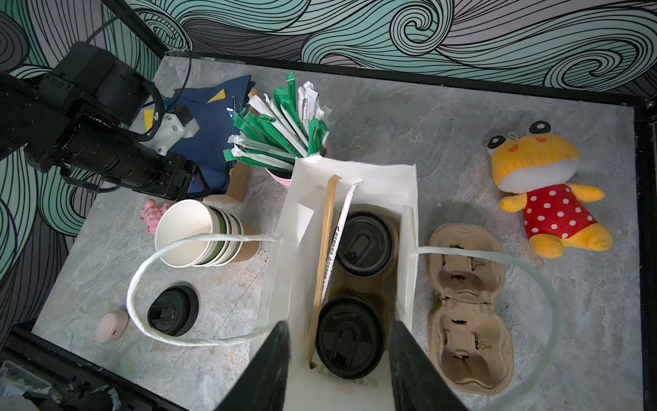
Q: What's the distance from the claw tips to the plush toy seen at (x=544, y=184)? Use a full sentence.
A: Measured at the fingertips, my distance to the plush toy seen at (x=544, y=184) is 43.2 cm.
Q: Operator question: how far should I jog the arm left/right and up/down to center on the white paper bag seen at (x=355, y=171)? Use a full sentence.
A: In the plane at right angles to the fingers, the tool must move to align with the white paper bag seen at (x=355, y=171) by 1.9 cm to the right and 1.4 cm up.
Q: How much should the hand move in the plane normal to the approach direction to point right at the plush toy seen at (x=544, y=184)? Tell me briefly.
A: Move 33.0 cm to the right and 5.4 cm down.
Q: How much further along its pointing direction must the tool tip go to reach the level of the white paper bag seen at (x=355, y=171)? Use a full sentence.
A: Looking down the gripper's axis, the fingertips are behind the white paper bag seen at (x=355, y=171) by 14.4 cm.
